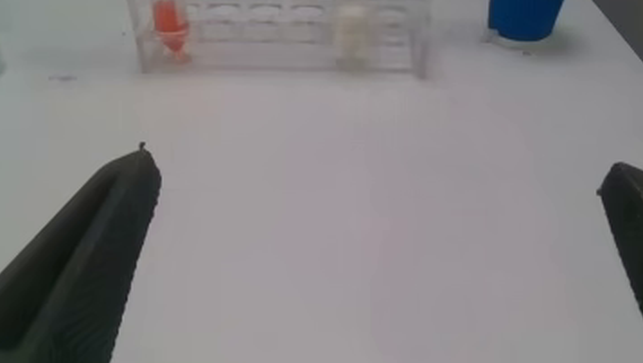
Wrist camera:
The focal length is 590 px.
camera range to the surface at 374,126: 433 millimetres
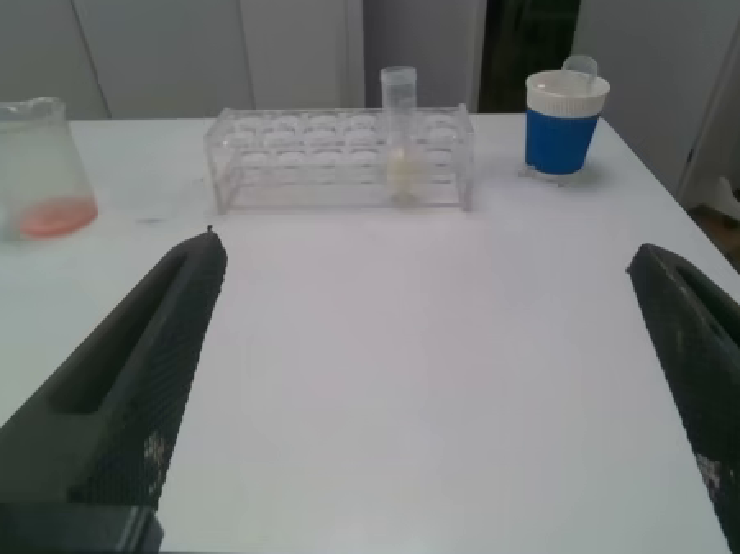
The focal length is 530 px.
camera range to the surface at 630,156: 576 millimetres
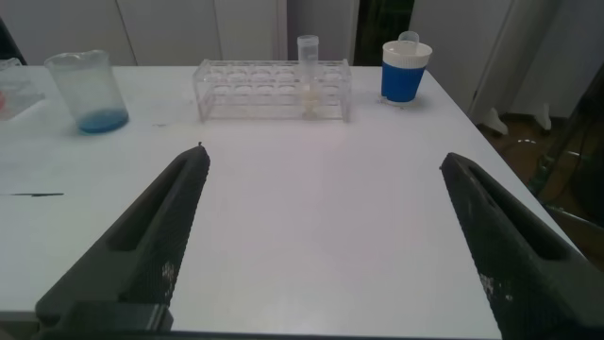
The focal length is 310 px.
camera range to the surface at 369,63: 2475 millimetres
